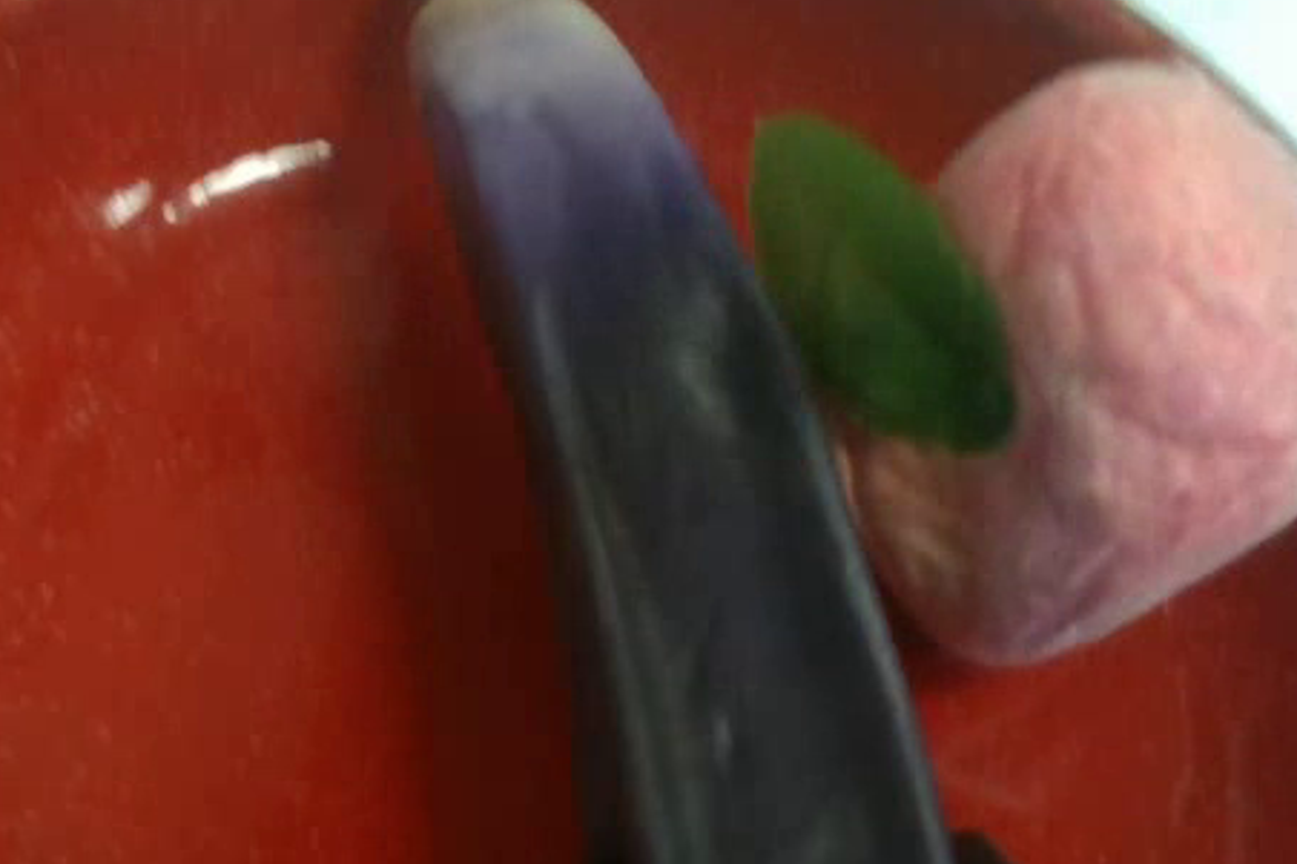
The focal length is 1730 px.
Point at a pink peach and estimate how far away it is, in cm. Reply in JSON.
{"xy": [1152, 374], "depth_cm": 20.0}
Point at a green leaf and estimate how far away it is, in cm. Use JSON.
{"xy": [882, 276], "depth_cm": 21.5}
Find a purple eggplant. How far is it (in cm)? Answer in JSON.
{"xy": [713, 647], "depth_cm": 17.1}
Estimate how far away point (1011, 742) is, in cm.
24.9
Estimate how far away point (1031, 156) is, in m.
0.208
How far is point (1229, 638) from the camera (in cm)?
25.5
